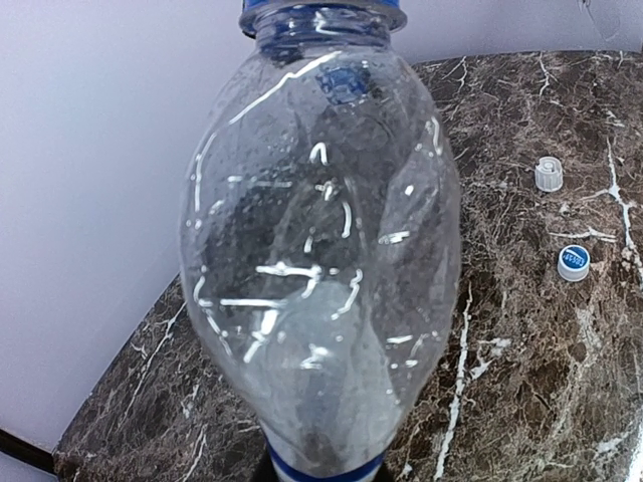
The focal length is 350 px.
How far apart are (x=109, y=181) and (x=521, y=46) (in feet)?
2.86

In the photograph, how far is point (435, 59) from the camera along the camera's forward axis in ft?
2.47

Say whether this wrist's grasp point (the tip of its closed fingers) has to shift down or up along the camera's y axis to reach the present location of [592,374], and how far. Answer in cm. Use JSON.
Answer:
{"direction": "down", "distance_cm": 4.4}

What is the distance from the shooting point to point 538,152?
1.169 feet

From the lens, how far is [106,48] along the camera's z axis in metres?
0.44

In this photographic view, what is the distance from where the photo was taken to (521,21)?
21.35 inches

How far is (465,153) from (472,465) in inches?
14.58

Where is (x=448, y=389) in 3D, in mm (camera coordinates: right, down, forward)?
(107, 117, 242)

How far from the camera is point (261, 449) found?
258 mm

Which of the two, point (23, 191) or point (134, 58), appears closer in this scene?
point (23, 191)

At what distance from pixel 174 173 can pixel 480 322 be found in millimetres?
533

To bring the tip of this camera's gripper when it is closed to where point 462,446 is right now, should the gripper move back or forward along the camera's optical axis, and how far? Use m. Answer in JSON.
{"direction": "forward", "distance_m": 0.113}

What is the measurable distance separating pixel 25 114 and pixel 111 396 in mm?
455

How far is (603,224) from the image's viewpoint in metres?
0.25

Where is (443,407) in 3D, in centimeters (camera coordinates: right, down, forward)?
(10.1, 12.9, 23.5)

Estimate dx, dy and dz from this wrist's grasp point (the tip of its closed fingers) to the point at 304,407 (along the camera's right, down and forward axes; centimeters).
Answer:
(-0.4, -2.9, -4.5)

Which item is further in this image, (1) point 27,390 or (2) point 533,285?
(1) point 27,390

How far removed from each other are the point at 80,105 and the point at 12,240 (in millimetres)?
238

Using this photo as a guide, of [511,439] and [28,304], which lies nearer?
[511,439]

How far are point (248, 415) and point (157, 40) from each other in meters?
0.60

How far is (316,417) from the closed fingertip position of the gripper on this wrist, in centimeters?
5.2

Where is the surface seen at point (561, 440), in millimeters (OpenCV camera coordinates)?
(172, 138, 169)

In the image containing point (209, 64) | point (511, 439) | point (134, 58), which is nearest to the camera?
point (511, 439)

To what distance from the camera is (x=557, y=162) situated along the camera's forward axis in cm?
30.1

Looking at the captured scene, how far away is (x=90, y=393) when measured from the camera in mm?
467

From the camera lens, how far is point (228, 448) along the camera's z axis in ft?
0.97

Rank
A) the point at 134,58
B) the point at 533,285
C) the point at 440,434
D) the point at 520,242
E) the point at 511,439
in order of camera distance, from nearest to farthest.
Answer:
the point at 511,439 → the point at 440,434 → the point at 533,285 → the point at 520,242 → the point at 134,58
